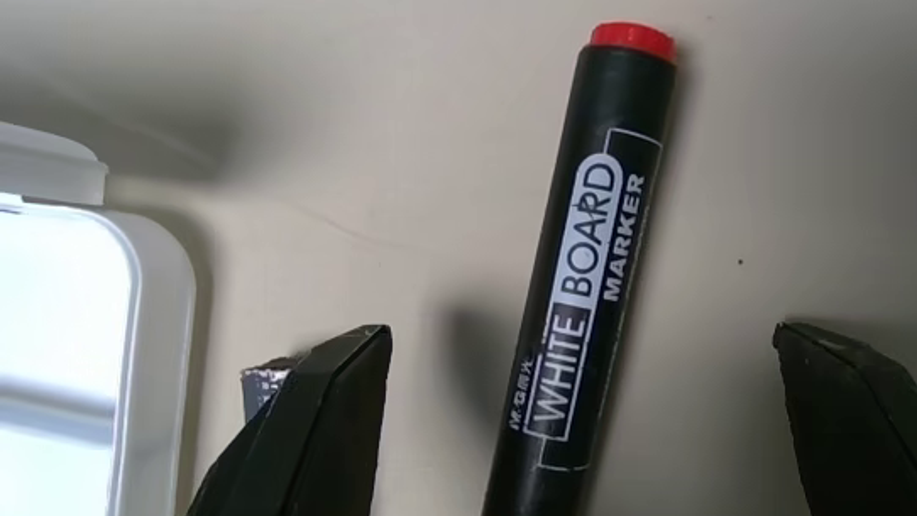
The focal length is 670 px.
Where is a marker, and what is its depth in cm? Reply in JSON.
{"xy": [621, 87], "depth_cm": 11.5}
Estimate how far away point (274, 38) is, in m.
0.15
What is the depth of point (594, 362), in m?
0.12
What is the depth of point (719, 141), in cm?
12.5
